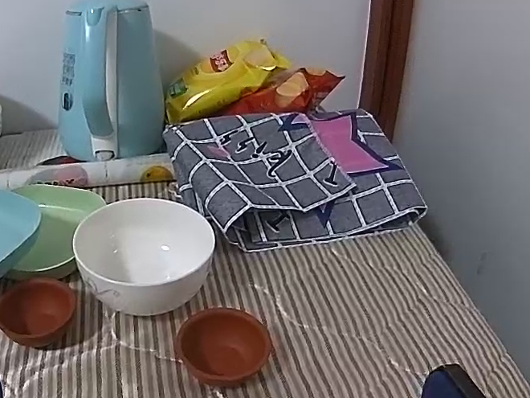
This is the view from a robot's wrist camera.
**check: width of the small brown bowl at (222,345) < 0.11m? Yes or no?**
Yes

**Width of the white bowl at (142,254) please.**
0.118m

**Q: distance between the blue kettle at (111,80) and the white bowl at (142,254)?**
0.226m

